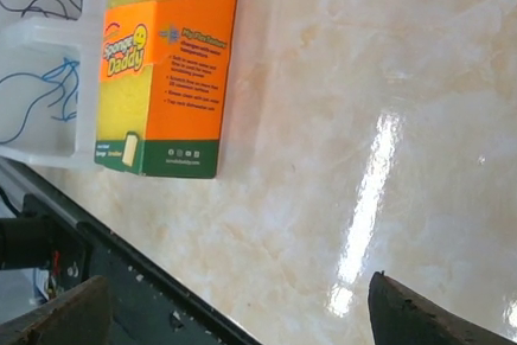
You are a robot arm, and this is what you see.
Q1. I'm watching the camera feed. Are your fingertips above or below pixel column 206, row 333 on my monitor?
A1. above

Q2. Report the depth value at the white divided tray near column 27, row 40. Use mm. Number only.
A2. 425

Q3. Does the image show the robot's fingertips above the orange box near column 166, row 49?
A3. no

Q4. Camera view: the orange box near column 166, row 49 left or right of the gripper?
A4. left

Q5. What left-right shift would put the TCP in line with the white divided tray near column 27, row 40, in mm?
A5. 202 left

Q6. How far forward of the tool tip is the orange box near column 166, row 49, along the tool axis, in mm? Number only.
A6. 202

